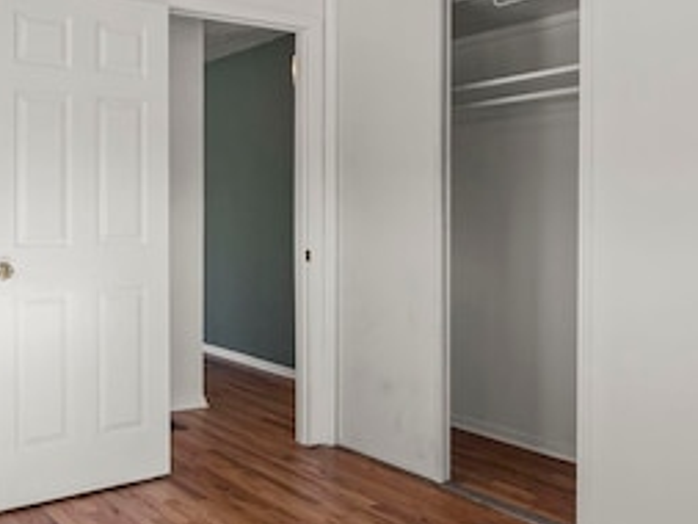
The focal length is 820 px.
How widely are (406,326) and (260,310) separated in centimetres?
283

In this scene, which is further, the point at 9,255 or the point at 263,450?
the point at 263,450

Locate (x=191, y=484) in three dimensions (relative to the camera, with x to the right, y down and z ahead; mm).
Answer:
(-692, 981, 3673)

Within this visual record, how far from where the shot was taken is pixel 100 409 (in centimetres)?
356

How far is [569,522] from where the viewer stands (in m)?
3.18

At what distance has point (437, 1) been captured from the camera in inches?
140

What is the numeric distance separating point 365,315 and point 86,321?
51.3 inches

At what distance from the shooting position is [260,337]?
6494 mm

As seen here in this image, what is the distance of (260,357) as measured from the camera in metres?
6.51

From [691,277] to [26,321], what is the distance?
99.2 inches

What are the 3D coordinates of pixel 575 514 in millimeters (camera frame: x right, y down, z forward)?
(891, 990, 3238)

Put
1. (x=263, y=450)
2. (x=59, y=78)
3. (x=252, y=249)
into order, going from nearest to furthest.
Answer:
(x=59, y=78) → (x=263, y=450) → (x=252, y=249)

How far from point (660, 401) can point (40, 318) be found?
2403mm

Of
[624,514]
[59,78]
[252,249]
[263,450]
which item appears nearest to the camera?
[624,514]

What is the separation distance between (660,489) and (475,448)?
5.26 ft

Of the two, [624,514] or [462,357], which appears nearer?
[624,514]

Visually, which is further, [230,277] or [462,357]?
[230,277]

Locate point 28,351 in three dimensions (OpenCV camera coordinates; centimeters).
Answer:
(-130, 36, 337)

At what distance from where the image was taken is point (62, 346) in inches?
136

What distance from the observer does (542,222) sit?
13.8ft

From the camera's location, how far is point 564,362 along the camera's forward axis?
13.5ft

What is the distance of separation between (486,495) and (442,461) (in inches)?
9.8

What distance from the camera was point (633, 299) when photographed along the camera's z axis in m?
2.78
